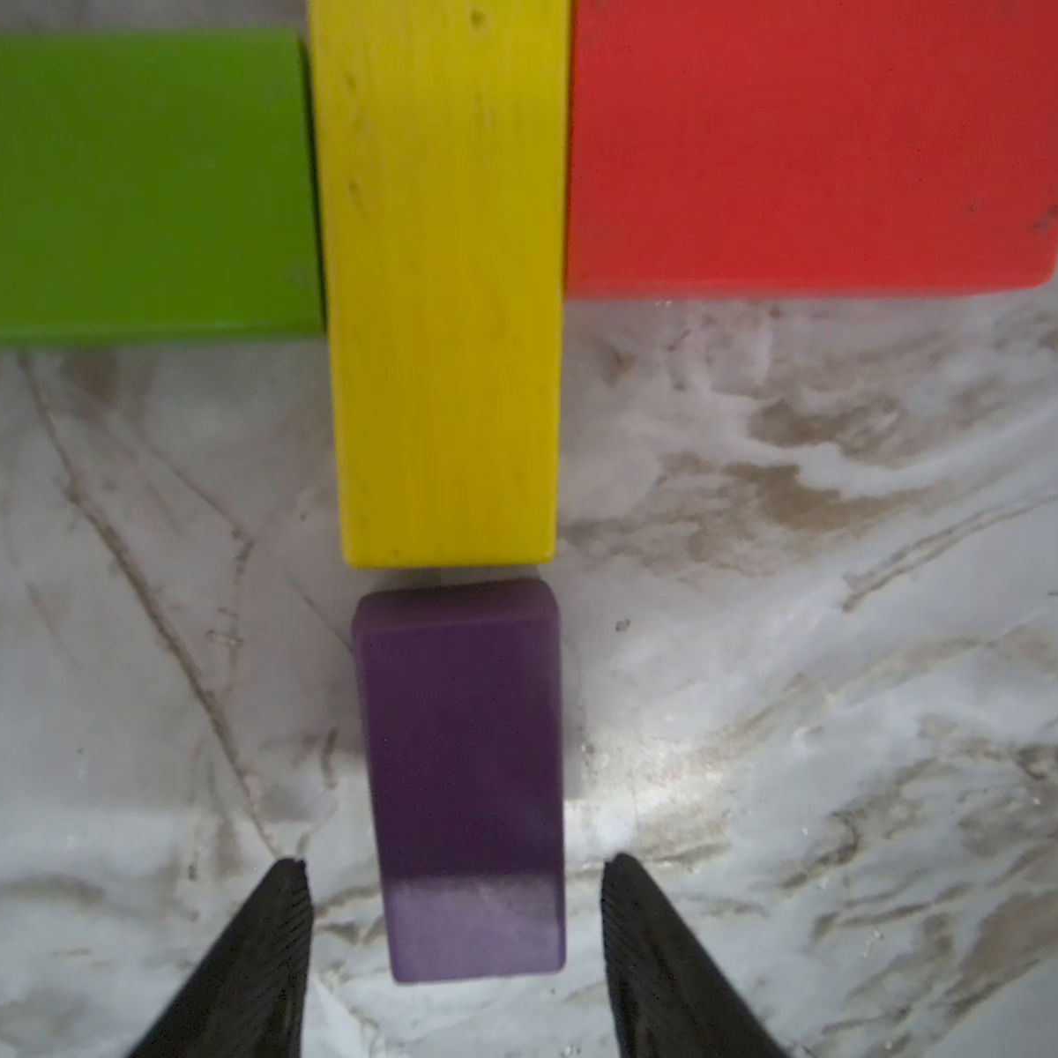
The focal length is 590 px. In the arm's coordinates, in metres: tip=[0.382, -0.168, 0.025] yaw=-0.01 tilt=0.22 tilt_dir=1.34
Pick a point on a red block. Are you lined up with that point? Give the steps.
Red block: at (812, 148)
Going straight down, the gripper lands at: (458, 884)
Gap right in the image ≈ 0.040 m
Gap up in the image ≈ 0.096 m
Image right, in the arm's axes = (cos(yaw), sin(yaw)) = (cos(-0.01), sin(-0.01)) = (1.000, -0.010)
Image up, in the arm's axes = (-sin(yaw), cos(yaw)) = (0.010, 1.000)
Move = gap right × image right + gap up × image up = 0.040 × (1.000, -0.010) + 0.096 × (0.010, 1.000) = (0.041, 0.096) m
Target = tip + move = (0.382, -0.168) + (0.041, 0.096) = (0.423, -0.072) m
Distance to move = √(0.041² + 0.096²) = 0.104 m
Lined up (within 0.02 m)? 0.104 ≥ 0.02, so no
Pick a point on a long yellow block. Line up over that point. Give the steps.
Long yellow block: at (444, 276)
Going straight down, the gripper lands at: (458, 884)
Gap right in the image ≈ -0.002 m
Gap up in the image ≈ 0.084 m
Image right, in the arm's axes = (cos(yaw), sin(yaw)) = (cos(-0.01), sin(-0.01)) = (1.000, -0.010)
Image up, in the arm's axes = (-sin(yaw), cos(yaw)) = (0.010, 1.000)
Move = gap right × image right + gap up × image up = -0.002 × (1.000, -0.010) + 0.084 × (0.010, 1.000) = (-0.001, 0.084) m
Target = tip + move = (0.382, -0.168) + (-0.001, 0.084) = (0.381, -0.084) m
Distance to move = √((-0.001)² + 0.084²) = 0.084 m
Lined up to begin with (within 0.02 m)? 0.084 ≥ 0.02, so no
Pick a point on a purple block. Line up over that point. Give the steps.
Purple block: at (462, 777)
Going straight down, the gripper lands at: (458, 884)
Gap right in the image ≈ 0.001 m
Gap up in the image ≈ 0.019 m
Image right, in the arm's axes = (cos(yaw), sin(yaw)) = (cos(-0.01), sin(-0.01)) = (1.000, -0.010)
Image up, in the arm's axes = (-sin(yaw), cos(yaw)) = (0.010, 1.000)
Move = gap right × image right + gap up × image up = 0.001 × (1.000, -0.010) + 0.019 × (0.010, 1.000) = (0.001, 0.019) m
Target = tip + move = (0.382, -0.168) + (0.001, 0.019) = (0.383, -0.149) m
Distance to move = √(0.001² + 0.019²) = 0.019 m
Lined up to begin with (within 0.02 m)? 0.019 < 0.02, so yes
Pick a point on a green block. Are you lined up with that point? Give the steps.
Green block: at (36, 188)
Going straight down, the gripper lands at: (458, 884)
Gap right in the image ≈ -0.048 m
Gap up in the image ≈ 0.093 m
Image right, in the arm's axes = (cos(yaw), sin(yaw)) = (cos(-0.01), sin(-0.01)) = (1.000, -0.010)
Image up, in the arm's axes = (-sin(yaw), cos(yaw)) = (0.010, 1.000)
Move = gap right × image right + gap up × image up = -0.048 × (1.000, -0.010) + 0.093 × (0.010, 1.000) = (-0.047, 0.093) m
Target = tip + move = (0.382, -0.168) + (-0.047, 0.093) = (0.335, -0.075) m
Distance to move = √((-0.047)² + 0.093²) = 0.104 m
Lined up (within 0.02 m)? 0.104 ≥ 0.02, so no
